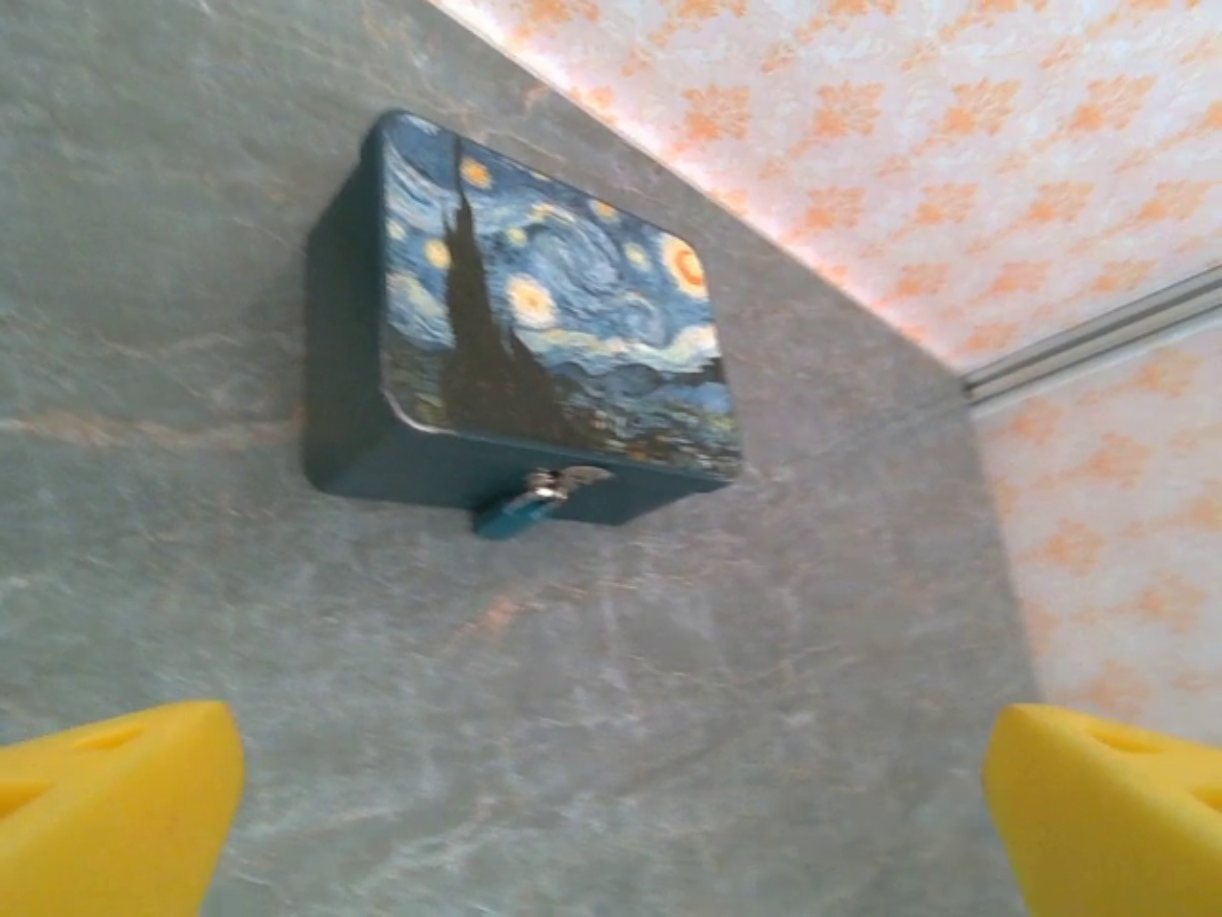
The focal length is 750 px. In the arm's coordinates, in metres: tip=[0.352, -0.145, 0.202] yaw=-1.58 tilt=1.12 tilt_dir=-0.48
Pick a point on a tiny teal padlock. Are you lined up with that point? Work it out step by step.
Tiny teal padlock: at (516, 511)
Spot straight below the gripper: (177, 805)
Gap right in the picture ≈ 0.094 m
Gap up in the picture ≈ 0.112 m
Picture right, in the arm's axes = (cos(yaw), sin(yaw)) = (cos(-1.58), sin(-1.58)) = (-0.009, -1.000)
Picture up, in the arm's axes = (-sin(yaw), cos(yaw)) = (1.000, -0.009)
Move = gap right × picture right + gap up × picture up = 0.094 × (-0.009, -1.000) + 0.112 × (1.000, -0.009) = (0.111, -0.095) m
New position = tip + move = (0.352, -0.145) + (0.111, -0.095) = (0.463, -0.240) m
Length of the move = √(0.111² + (-0.095)²) = 0.146 m
Lined up (within 0.02 m)? 0.146 ≥ 0.02, so no
